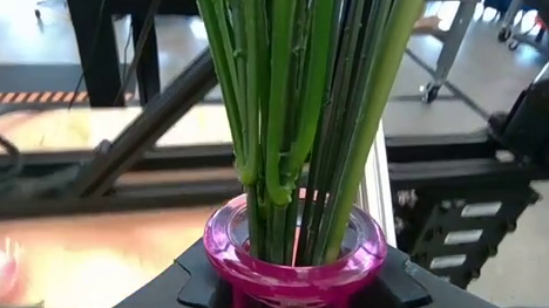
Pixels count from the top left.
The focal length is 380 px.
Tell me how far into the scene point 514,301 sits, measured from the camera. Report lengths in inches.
50.4 inches

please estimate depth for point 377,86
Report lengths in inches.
2.6 inches

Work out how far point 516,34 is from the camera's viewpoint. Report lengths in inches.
129.3 inches

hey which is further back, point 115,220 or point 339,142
point 115,220

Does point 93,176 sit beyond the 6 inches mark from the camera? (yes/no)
yes

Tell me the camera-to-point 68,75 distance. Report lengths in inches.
88.3 inches

